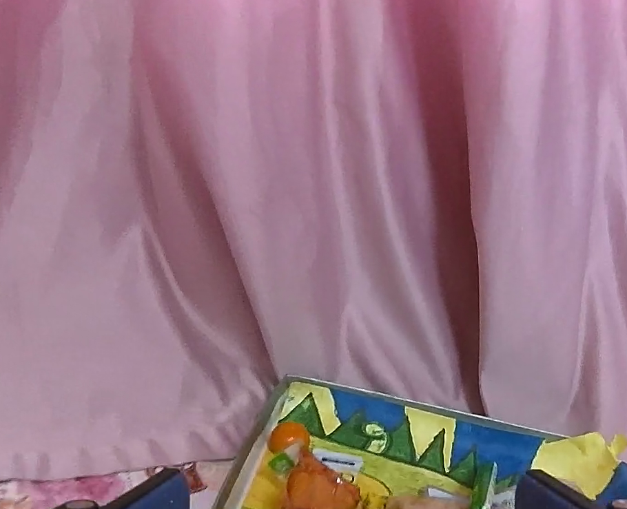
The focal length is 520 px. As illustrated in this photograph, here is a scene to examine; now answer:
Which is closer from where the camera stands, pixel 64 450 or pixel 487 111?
pixel 64 450

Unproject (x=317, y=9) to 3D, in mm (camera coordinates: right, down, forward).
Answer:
(0, -223, 425)

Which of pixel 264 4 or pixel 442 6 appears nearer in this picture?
pixel 264 4

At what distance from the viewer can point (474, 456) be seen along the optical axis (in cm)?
44.3

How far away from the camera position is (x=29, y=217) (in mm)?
427

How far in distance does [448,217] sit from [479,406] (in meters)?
0.205

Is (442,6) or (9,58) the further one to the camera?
(442,6)

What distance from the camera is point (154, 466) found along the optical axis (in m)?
0.358

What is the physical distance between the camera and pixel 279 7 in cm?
39.3

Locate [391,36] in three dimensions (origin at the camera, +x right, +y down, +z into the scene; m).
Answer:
(0.069, -0.210, 0.452)

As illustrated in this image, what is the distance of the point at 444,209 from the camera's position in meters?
0.499

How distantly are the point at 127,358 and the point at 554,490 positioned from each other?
1.366ft

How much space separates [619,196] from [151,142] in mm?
470

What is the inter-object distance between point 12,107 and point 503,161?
1.459 feet

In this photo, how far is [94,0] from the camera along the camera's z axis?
0.418m

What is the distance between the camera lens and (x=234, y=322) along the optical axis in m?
0.480

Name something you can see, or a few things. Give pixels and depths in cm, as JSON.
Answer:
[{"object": "orange packet", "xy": [316, 482], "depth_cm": 30.8}, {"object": "shallow box", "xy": [238, 479], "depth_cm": 34.8}, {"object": "pink satin curtain", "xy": [280, 183], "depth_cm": 43.4}, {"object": "green stick", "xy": [481, 491], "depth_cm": 33.4}]

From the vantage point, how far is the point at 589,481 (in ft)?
1.334
